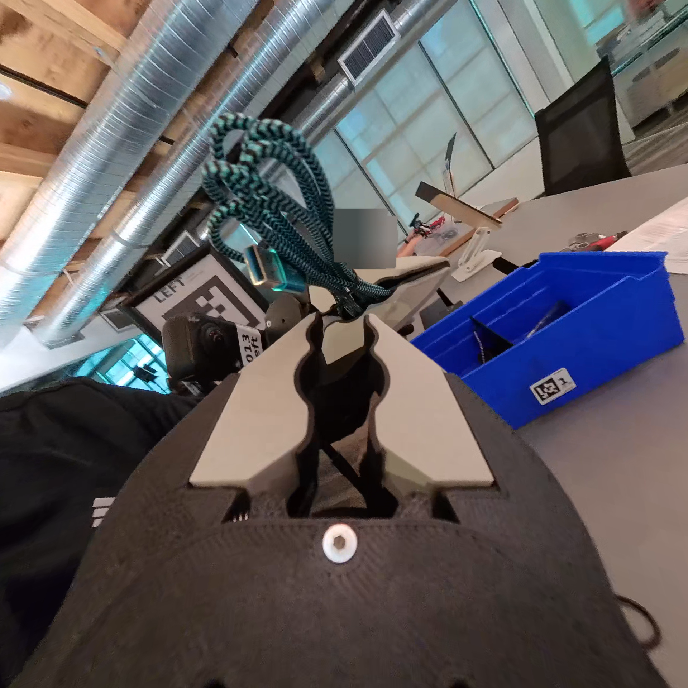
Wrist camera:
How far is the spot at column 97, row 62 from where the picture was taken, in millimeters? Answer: 2287 mm.
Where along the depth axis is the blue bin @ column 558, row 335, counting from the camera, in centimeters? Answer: 29.5 cm.
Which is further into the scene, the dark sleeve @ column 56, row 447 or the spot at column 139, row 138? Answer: The spot at column 139, row 138.
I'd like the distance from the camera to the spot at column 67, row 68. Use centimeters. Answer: 219.1 cm.
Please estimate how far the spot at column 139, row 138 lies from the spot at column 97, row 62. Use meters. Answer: 0.634 m.
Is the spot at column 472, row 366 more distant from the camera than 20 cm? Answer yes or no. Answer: Yes.
